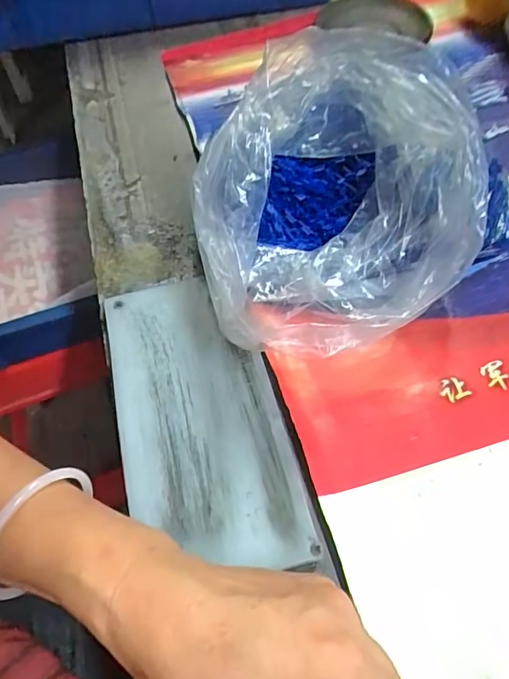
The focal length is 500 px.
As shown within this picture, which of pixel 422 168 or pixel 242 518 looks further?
pixel 422 168

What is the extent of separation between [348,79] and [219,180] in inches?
4.35

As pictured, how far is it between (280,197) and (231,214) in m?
0.084

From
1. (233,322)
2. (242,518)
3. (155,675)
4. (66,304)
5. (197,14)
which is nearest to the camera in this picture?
(155,675)

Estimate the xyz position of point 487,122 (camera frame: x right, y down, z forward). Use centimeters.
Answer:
(20.0, -18.6, 42.8)

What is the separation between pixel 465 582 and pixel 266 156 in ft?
0.846

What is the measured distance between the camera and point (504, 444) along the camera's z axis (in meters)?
0.275

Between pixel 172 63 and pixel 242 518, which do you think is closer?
pixel 242 518

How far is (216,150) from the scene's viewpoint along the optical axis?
0.301 metres

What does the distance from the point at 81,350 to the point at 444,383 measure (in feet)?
1.325

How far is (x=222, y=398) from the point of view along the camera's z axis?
0.296m

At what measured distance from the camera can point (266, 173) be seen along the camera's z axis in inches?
12.08

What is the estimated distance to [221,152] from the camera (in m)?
0.301

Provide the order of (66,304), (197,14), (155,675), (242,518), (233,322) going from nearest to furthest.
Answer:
1. (155,675)
2. (242,518)
3. (233,322)
4. (66,304)
5. (197,14)

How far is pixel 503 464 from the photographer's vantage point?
268 mm

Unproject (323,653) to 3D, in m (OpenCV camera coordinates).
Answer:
(0.024, 0.109, 0.173)

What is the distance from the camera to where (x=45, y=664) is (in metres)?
0.294

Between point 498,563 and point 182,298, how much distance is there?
0.239 m

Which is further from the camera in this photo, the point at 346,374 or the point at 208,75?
the point at 208,75

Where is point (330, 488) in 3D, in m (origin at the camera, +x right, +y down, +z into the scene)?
(0.040, 0.080, 0.267)

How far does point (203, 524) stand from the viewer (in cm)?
25.7

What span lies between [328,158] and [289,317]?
0.495 ft

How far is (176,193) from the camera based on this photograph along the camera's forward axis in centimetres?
41.0
